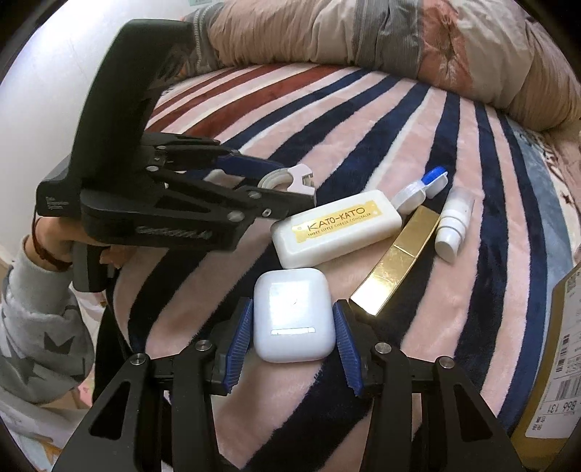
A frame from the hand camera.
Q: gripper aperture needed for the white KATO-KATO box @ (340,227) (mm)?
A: approx. 35 mm
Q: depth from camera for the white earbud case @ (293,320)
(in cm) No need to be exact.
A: approx. 11 cm
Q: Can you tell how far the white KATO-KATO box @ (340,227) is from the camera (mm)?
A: approx. 132 mm
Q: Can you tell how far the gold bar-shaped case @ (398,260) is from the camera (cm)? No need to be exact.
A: approx. 12 cm
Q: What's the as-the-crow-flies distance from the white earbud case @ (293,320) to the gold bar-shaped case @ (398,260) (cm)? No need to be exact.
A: approx. 7 cm
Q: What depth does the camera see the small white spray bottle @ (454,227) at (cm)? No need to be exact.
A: approx. 12 cm
